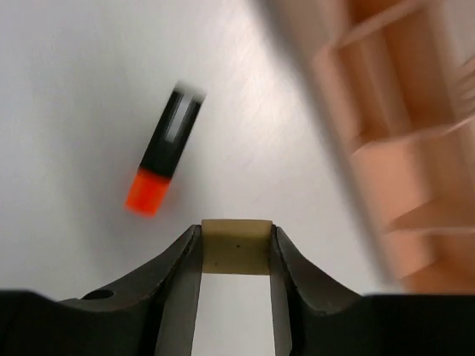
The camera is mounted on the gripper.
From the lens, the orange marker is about 26.4 centimetres away.
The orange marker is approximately 2.6 centimetres in width.
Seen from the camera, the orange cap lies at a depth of 27.0 centimetres.
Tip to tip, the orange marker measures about 10.4 centimetres.
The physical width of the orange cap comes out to 2.6 centimetres.
